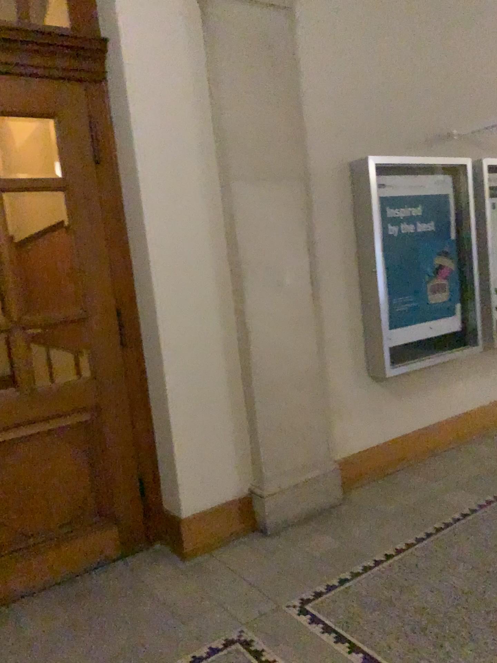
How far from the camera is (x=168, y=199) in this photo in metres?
2.99

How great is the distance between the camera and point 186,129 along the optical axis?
3.04 metres

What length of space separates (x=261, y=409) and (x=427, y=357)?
61.5 inches

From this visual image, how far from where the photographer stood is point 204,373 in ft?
10.4

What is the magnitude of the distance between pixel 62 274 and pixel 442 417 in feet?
10.1

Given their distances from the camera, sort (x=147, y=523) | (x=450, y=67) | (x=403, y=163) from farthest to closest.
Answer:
(x=450, y=67) > (x=403, y=163) > (x=147, y=523)

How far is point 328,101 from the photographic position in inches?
142

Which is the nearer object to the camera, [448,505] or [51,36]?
[51,36]

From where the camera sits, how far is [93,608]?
267 cm

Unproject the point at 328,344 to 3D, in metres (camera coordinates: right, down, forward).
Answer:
(0.54, 0.14, 3.67)

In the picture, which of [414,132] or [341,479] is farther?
[414,132]

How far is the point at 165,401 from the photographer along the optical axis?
3037 millimetres

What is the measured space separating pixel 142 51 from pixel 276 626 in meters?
2.87

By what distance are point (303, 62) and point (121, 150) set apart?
1366 mm

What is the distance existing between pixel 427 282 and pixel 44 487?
2.95 meters

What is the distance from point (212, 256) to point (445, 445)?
247 centimetres

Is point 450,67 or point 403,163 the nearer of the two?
point 403,163

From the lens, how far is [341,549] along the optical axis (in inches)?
117

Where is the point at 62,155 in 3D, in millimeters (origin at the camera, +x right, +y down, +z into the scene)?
(-980, -893, 2906)

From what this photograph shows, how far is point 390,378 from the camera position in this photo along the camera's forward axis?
3979 millimetres

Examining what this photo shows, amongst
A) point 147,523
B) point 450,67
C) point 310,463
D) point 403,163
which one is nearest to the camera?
point 147,523

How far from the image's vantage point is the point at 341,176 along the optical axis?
369cm

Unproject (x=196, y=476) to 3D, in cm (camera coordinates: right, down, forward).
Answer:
(-29, 87, 314)
